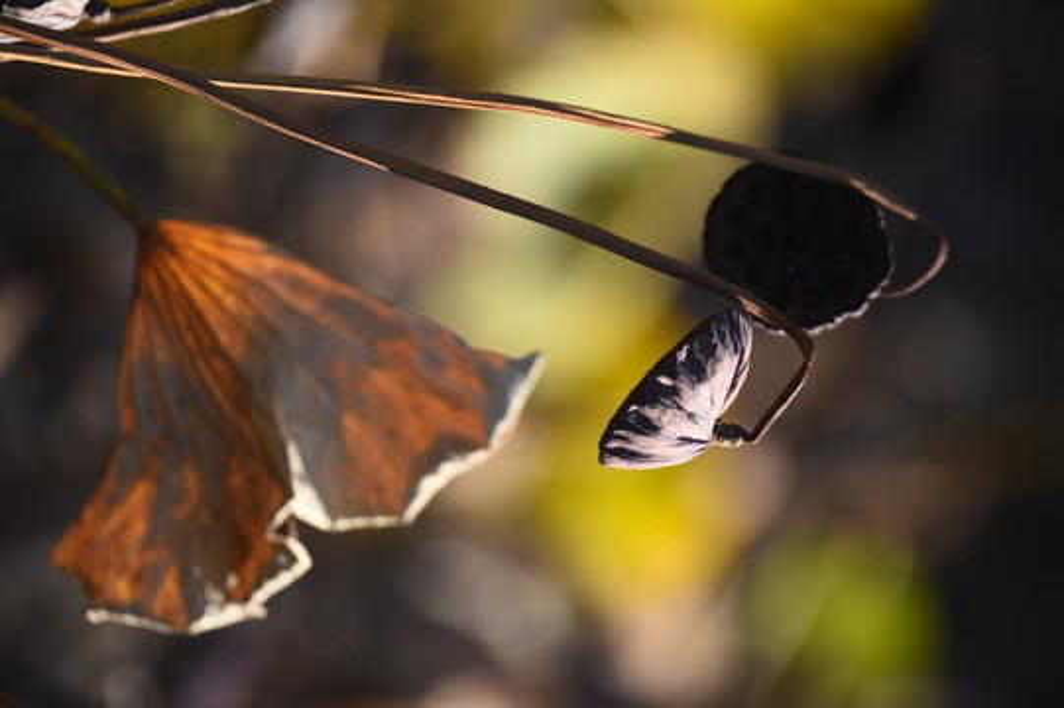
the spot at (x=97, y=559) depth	83.4 centimeters
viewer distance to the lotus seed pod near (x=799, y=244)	72.2 centimeters
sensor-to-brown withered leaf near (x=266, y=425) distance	82.0 centimeters
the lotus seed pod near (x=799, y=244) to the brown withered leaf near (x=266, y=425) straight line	26.7 centimeters
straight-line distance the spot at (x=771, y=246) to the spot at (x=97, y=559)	35.6 centimeters
